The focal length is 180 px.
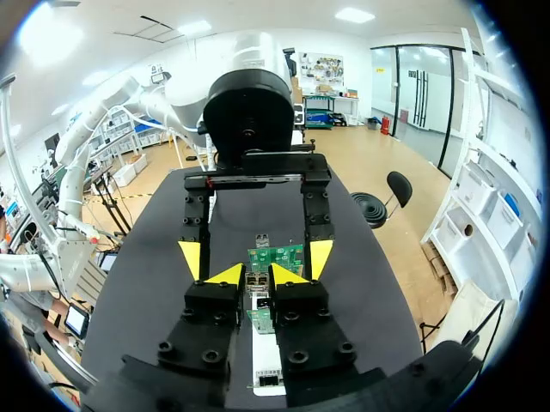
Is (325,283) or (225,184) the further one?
(325,283)

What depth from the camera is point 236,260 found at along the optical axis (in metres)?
0.365

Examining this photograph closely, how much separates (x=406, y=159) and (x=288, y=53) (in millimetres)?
2390

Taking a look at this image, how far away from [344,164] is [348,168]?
120 millimetres

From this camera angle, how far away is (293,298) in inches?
2.85

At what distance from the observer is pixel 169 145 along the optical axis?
3.534 m

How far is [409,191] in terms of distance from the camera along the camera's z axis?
2.560ft

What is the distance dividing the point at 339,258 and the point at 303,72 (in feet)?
12.463

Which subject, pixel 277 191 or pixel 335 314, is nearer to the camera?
pixel 335 314

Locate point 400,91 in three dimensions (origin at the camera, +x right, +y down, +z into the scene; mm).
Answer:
(3064, -2451, 2640)

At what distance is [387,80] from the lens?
2.742 m

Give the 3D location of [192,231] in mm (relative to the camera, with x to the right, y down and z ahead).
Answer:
(-62, 27, 149)

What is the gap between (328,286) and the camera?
296 millimetres

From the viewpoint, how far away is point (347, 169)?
205.3cm

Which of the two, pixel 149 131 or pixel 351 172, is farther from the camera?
pixel 149 131

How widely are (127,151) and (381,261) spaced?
5.318m

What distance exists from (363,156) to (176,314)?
2759mm

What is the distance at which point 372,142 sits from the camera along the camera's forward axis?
9.115ft

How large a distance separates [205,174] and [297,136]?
2.082 metres

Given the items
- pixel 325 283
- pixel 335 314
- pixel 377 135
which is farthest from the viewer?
pixel 377 135

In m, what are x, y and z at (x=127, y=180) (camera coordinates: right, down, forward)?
(-2.282, -0.329, 2.413)

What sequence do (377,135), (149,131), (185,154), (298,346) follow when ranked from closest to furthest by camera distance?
1. (298,346)
2. (185,154)
3. (377,135)
4. (149,131)

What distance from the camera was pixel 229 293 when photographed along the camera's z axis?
0.078 metres
